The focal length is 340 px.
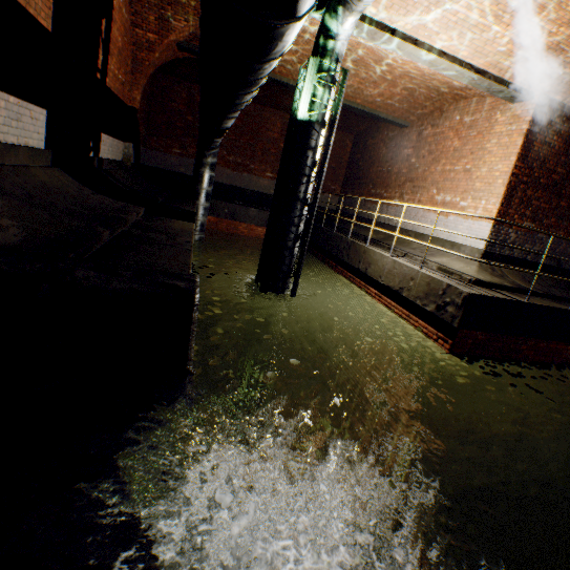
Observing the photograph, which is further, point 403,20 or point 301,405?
point 301,405

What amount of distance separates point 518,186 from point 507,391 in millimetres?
4924

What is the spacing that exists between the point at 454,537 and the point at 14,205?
8770 millimetres

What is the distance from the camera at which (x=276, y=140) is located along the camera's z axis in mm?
15767

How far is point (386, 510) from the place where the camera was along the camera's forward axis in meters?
6.61

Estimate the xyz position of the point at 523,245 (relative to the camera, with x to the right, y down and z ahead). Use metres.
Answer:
(6.32, -1.07, 8.56)

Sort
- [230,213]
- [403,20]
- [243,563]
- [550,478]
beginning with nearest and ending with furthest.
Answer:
1. [243,563]
2. [403,20]
3. [550,478]
4. [230,213]

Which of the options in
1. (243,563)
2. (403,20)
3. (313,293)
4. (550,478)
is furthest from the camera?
(313,293)

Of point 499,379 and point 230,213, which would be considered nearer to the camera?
point 499,379

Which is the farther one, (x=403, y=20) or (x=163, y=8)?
(x=163, y=8)

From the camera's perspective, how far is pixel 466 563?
620 cm

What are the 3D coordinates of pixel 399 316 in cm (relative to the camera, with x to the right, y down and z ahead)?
(263, 71, 760)

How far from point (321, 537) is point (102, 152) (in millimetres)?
9563

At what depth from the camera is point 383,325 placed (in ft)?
26.7

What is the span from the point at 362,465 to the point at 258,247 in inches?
382

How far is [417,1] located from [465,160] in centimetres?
480

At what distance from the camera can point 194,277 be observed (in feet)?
6.84

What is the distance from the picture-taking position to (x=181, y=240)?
4.42m

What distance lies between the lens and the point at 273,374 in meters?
4.09

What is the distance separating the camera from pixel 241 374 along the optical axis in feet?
24.9

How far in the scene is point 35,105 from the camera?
15.5 feet

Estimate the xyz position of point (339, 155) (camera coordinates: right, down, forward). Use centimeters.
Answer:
(279, -656, 1668)

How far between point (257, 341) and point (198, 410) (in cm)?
279
